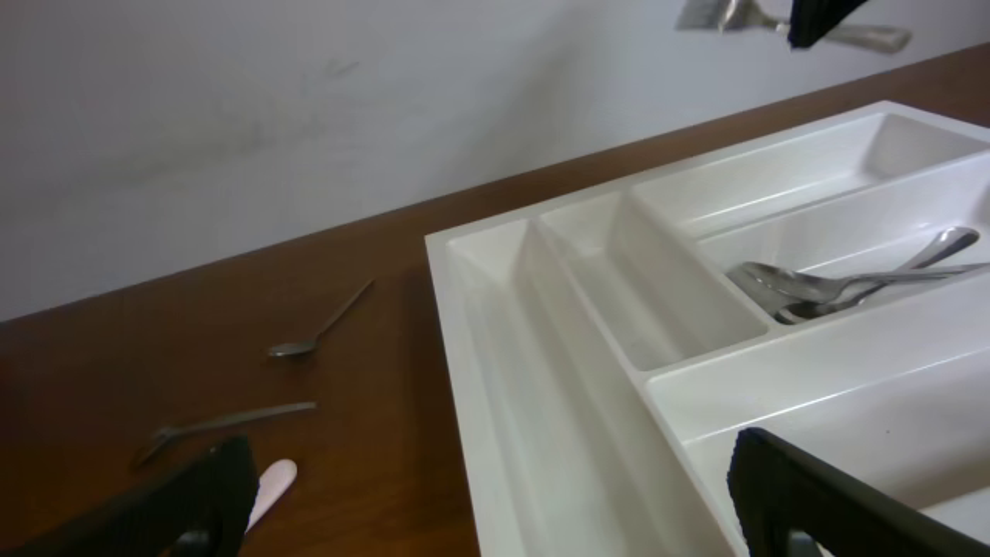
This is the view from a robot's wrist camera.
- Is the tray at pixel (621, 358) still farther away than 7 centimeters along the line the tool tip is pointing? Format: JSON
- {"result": true}
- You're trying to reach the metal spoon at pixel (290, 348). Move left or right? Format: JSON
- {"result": "left"}
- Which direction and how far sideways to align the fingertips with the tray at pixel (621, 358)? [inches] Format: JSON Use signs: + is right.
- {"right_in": 2.6}
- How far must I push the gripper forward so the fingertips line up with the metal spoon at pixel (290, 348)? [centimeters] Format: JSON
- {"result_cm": 28.0}
